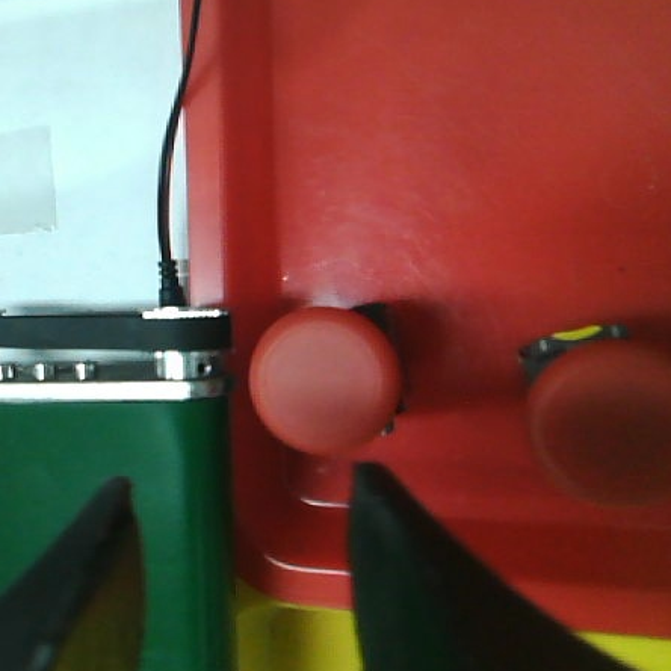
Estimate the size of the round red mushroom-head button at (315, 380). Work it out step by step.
Actual size ≈ 3.8 cm
Endpoints: (250, 380), (401, 380)
Size in pixels = 401 - 250 = 151 px
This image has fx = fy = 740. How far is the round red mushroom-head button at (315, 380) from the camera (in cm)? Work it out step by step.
Depth = focal length × actual size / size in pixels = 740 × 3.8 / 151 = 18.6 cm
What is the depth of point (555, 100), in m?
0.24
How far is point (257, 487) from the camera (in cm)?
24.4
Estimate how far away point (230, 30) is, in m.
0.24
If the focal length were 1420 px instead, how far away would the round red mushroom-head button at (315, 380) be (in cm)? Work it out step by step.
Depth = focal length × actual size / size in pixels = 1420 × 3.8 / 151 = 35.7 cm
